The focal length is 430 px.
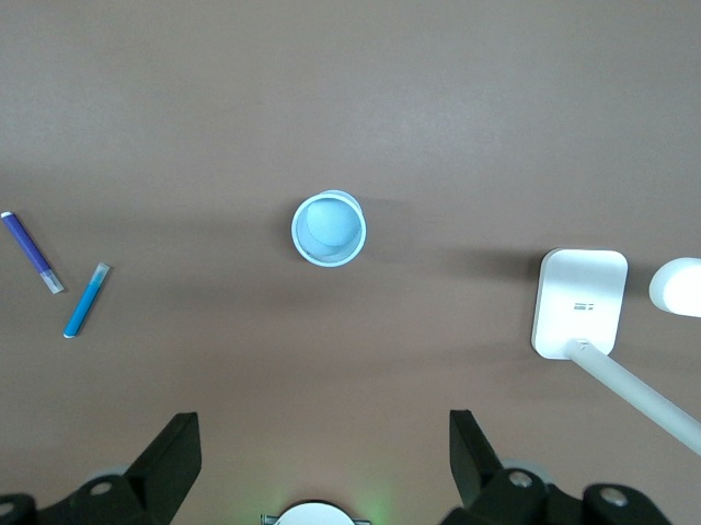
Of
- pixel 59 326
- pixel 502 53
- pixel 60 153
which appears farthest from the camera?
pixel 59 326

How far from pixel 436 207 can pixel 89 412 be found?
25.22 inches

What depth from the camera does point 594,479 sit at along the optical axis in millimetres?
696

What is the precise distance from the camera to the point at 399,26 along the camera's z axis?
54.5cm

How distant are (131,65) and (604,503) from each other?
0.667 meters

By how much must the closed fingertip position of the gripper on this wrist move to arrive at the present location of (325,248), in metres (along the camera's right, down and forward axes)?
(-0.027, -0.081, 0.429)

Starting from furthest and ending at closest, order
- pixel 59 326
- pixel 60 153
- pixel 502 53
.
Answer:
pixel 59 326, pixel 60 153, pixel 502 53

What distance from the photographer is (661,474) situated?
0.691 metres

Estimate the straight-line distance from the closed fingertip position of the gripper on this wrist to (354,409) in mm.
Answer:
538

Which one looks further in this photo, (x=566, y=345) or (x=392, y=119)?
(x=566, y=345)

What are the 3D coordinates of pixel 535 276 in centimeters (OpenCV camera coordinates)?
(26.6, 1.8, 61.9)

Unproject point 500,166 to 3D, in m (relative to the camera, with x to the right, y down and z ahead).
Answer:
(0.203, -0.135, 0.584)

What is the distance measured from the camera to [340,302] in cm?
63.3

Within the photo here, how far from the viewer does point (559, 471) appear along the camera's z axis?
0.694 metres

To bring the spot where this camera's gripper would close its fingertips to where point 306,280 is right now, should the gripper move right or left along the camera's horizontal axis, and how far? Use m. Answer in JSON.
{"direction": "left", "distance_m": 0.058}

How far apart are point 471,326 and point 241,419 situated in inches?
15.48

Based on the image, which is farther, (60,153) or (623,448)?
(623,448)

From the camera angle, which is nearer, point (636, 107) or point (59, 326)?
point (636, 107)

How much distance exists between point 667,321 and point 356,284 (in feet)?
1.545

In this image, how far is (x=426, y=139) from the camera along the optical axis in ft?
1.893

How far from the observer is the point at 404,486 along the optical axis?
70.4 cm

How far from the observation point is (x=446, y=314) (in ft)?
2.081

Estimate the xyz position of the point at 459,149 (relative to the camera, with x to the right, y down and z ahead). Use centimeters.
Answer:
(14.6, -15.8, 57.9)

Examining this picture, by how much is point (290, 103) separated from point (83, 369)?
523mm

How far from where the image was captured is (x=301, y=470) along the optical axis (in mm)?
701

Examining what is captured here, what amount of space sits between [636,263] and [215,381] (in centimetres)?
66.0

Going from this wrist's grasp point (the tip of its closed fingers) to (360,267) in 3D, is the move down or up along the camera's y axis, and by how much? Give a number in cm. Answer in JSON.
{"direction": "up", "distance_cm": 5.5}
